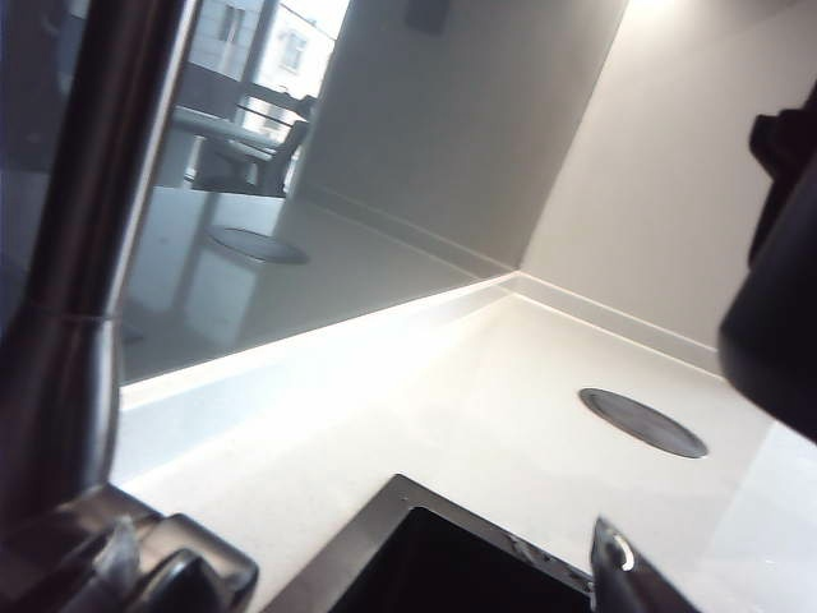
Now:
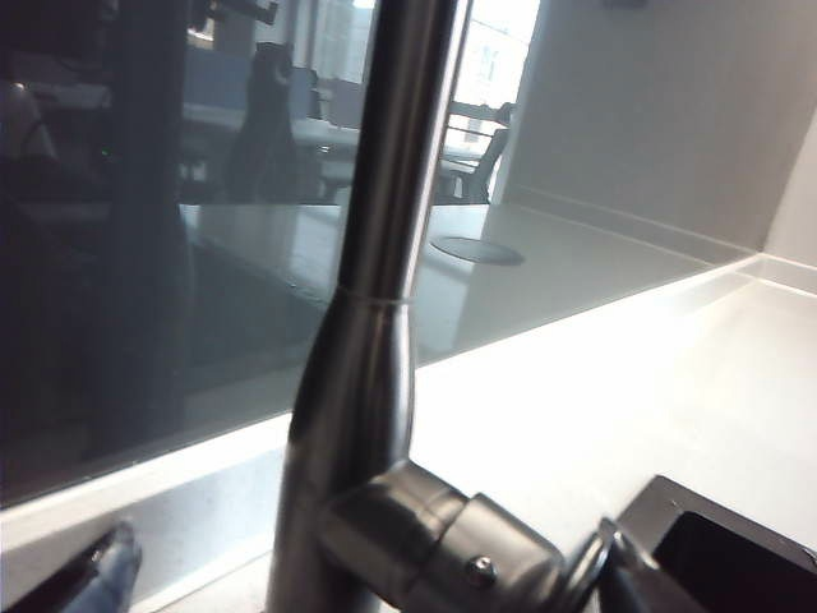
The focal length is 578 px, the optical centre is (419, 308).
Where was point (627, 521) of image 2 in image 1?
[362, 519]
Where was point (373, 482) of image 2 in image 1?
[58, 510]
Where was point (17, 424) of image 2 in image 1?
out of view
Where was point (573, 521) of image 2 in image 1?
[310, 525]
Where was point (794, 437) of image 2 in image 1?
[518, 435]
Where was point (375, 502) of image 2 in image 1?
[59, 531]
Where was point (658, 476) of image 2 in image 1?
[397, 475]
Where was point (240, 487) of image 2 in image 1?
out of view
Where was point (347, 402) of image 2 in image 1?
[31, 425]
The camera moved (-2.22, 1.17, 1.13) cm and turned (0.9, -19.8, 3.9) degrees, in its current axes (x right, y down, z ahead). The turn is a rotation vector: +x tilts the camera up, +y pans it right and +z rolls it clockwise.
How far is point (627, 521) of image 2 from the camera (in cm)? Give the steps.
In image 1: (362, 519)
Lens distortion: small
Without the rotation = (362, 519) rotated by (-0.9, 19.8, -3.9) degrees = (581, 533)
Disparity in x = 581 - 627 = -46 px
Pixels from centre = 581 - 419 = 162 px
Depth = (focal length * move right - pixels from centre * move ahead) / disparity = (578 * (-2.22) - 162 * 1.13) / (-46) = (-1283.16 - 183.06) / (-46) = -1466.22 / (-46) = 31.9 cm
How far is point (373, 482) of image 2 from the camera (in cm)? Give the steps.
In image 1: (58, 510)
Lens distortion: small
Without the rotation = (58, 510) rotated by (-0.9, 19.8, -3.9) degrees = (305, 508)
Disparity in x = 305 - 373 = -68 px
Pixels from centre = 305 - 419 = -114 px
Depth = (focal length * move right - pixels from centre * move ahead) / disparity = (578 * (-2.22) - (-114) * 1.13) / (-68) = (-1283.16 - (-128.82)) / (-68) = -1154.34 / (-68) = 17.0 cm
